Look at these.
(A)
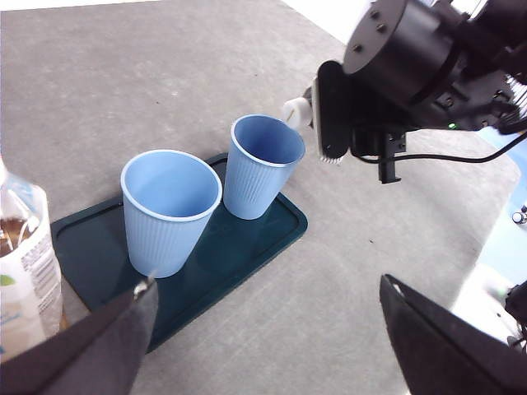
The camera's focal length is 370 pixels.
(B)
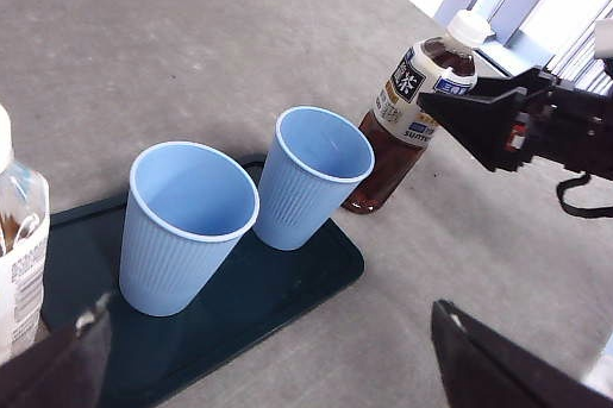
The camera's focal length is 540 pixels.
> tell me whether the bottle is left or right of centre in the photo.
right
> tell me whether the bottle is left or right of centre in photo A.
left
